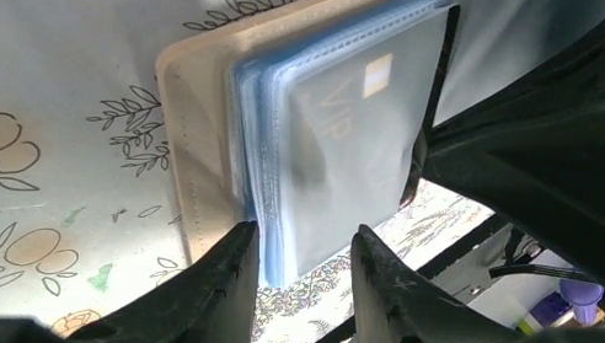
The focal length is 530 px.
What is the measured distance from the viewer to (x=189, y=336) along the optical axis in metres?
0.069

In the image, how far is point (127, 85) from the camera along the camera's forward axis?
10.8cm

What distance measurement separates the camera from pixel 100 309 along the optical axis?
0.518 feet

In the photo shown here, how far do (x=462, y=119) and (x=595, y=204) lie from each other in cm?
4.6

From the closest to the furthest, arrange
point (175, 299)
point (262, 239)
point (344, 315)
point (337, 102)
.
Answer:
point (175, 299) → point (337, 102) → point (262, 239) → point (344, 315)

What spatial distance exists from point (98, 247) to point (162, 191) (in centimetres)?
2.2

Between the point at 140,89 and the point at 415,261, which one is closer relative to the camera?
the point at 140,89

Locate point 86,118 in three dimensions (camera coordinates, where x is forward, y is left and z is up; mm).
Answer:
(108, 44, 11)

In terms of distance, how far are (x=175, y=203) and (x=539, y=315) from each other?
0.739 m

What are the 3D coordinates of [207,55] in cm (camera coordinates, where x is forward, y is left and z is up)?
(11.2, 2.0, 2.4)

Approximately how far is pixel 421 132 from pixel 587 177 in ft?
0.162

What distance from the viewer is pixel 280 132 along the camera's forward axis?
5.02 inches

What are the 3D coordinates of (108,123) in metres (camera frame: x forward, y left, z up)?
(0.112, 0.041, 0.010)

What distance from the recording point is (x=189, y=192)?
140 millimetres

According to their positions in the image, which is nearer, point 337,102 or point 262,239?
point 337,102

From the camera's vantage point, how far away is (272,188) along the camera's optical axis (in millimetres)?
143

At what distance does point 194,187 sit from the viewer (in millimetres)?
140

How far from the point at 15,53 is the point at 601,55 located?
0.408 feet

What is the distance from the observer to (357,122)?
0.144 m

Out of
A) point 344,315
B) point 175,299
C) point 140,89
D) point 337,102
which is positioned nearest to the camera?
point 175,299

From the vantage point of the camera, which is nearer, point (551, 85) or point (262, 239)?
point (551, 85)

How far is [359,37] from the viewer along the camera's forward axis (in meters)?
0.122

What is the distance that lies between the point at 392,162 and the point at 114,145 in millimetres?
88
